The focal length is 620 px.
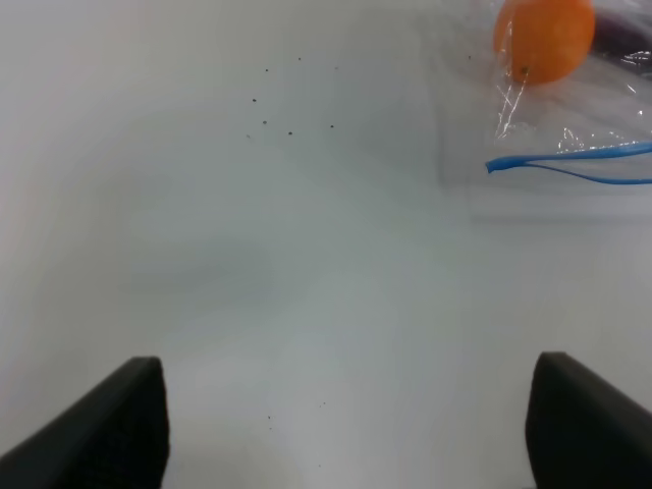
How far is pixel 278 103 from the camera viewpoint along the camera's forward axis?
0.488 m

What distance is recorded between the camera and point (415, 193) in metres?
0.442

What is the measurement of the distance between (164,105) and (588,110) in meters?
0.329

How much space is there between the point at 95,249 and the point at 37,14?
0.842 feet

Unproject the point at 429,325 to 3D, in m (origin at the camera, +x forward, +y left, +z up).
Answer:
(0.387, -0.065, -0.052)

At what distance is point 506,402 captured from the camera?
0.362m

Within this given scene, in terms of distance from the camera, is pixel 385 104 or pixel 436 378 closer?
pixel 436 378

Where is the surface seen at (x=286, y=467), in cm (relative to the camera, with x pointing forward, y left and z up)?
(34.3, 2.1, -12.4)

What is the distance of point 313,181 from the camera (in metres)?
0.447

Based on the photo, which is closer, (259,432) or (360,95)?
(259,432)

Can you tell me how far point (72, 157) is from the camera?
1.510 feet

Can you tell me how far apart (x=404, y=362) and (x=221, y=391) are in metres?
0.110

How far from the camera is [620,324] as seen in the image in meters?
0.388

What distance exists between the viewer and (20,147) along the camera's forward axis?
1.527 feet

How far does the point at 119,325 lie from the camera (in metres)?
0.388

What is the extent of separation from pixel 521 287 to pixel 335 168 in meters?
0.154

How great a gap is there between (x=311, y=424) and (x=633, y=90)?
36.6 cm

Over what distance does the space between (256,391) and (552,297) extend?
0.195 metres

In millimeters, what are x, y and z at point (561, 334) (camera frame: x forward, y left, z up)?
(384, -146, -57)

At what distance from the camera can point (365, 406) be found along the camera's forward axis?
0.360 meters

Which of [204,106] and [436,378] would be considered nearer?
[436,378]
